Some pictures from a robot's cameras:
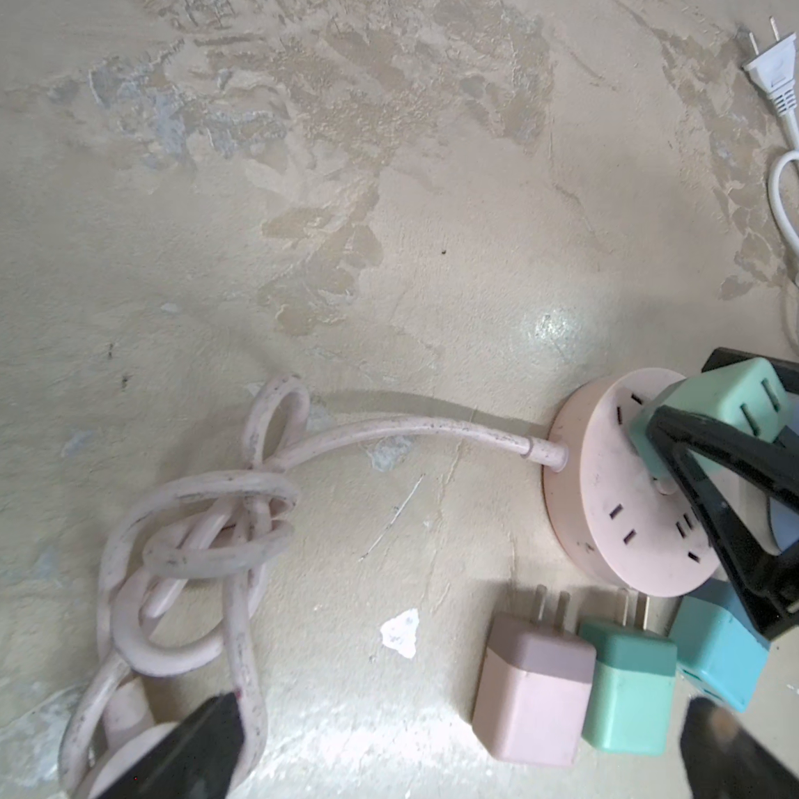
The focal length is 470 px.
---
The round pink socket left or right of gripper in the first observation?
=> right
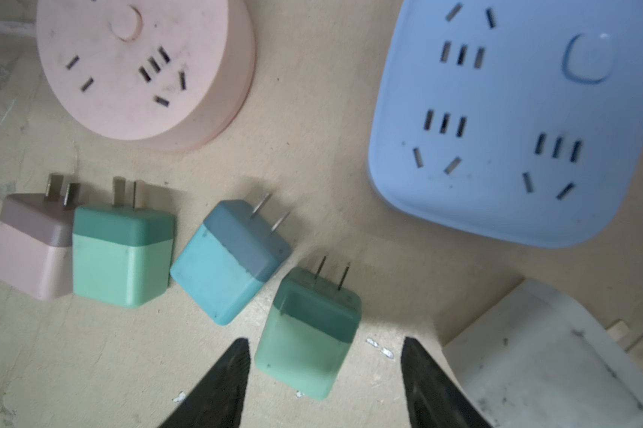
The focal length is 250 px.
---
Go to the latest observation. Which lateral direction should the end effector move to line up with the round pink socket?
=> left
